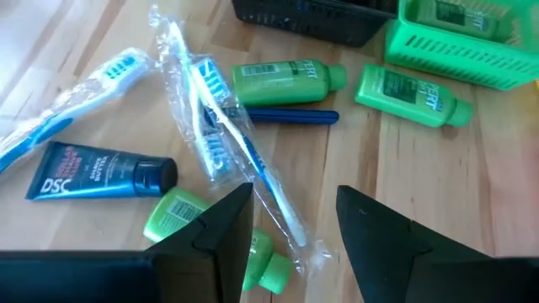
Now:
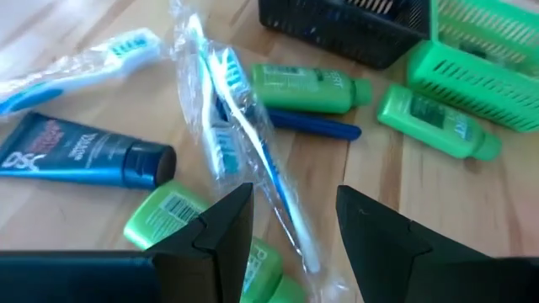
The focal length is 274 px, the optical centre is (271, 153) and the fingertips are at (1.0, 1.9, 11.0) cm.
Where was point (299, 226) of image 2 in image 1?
[285, 212]
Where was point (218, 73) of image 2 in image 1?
[201, 84]
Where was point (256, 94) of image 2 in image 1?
[237, 98]
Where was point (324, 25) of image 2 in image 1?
[296, 15]
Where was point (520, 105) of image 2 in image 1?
[495, 67]
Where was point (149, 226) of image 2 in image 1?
[162, 228]
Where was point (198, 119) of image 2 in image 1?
[190, 128]
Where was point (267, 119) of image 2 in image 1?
[249, 121]
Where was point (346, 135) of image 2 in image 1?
[325, 121]
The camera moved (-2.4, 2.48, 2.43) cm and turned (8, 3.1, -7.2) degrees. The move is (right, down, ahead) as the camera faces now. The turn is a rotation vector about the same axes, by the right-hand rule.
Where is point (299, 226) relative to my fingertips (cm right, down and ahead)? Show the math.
Same point in image 1: (285, 212)
Lens distortion: small
With the camera's turn undone = (285, 212) rotated by (-8, -3.1, 7.2) degrees = (260, 254)
Shift in x = 260 - 299 = -39 px
Pixels from centre = 260 - 271 = -11 px
Depth = (focal length · move right - pixels from centre · move ahead) / shift = (274 · (-2.4) - (-11) · 2.43) / (-39) = (-657.6 - (-26.73)) / (-39) = -630.87 / (-39) = 16.2 cm
Right of the camera = (x - centre x) · depth / focal length = (299 - 271) · 16.2 / 274 = 1.7 cm
Down from the camera = (y - centre y) · depth / focal length = (226 - 153) · 16.2 / 274 = 4.3 cm
From the fingertips = (right, down, depth) - fingertips = (1.7, 4.3, 16.2) - (1.0, 1.9, 11.0) = (0.7, 2.4, 5.2) cm
Between the fingers? no
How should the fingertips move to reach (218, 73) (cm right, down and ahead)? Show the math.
Same point in image 1: (201, 84)
Lens distortion: small
With the camera's turn undone = (201, 84) rotated by (-8, -3.1, 7.2) degrees = (194, 114)
Shift in y = 114 - 73 = 41 px
Pixels from centre = 114 - 153 = -39 px
Depth = (focal length · move down - pixels from centre · move ahead) / shift = (274 · 2.48 - (-39) · 2.43) / 41 = (679.52 - (-94.77)) / 41 = 774.29 / 41 = 18.9 cm
Right of the camera = (x - centre x) · depth / focal length = (218 - 271) · 18.9 / 274 = -3.7 cm
Down from the camera = (y - centre y) · depth / focal length = (73 - 153) · 18.9 / 274 = -5.5 cm
From the fingertips = (right, down, depth) - fingertips = (-3.7, -5.5, 18.9) - (1.0, 1.9, 11.0) = (-4.7, -7.4, 7.9) cm
Between the fingers? no
